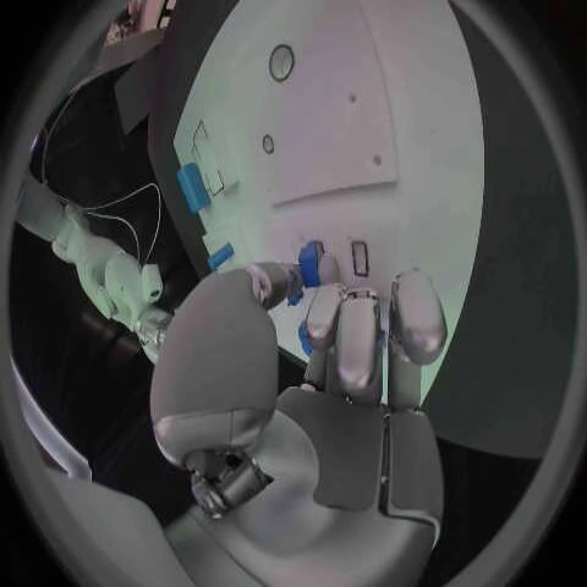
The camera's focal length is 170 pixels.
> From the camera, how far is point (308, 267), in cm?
~12.7 cm
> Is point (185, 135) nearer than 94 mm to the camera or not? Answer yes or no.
no
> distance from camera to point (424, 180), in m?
~0.067 m
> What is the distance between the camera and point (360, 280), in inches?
~4.9 in
